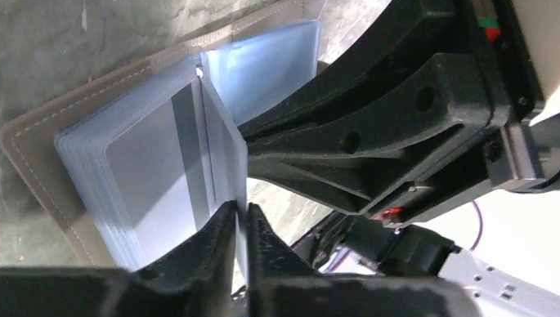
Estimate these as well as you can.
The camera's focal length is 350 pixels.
camera range gap the spot at <330, 212> over the spot at <312, 131> (m): 0.303
camera range gap the spot at <439, 247> over the spot at <427, 137> (m): 0.330
camera range gap the spot at <374, 234> over the spot at <557, 77> (m): 0.389
camera range to the spot at <117, 177> (m): 0.137
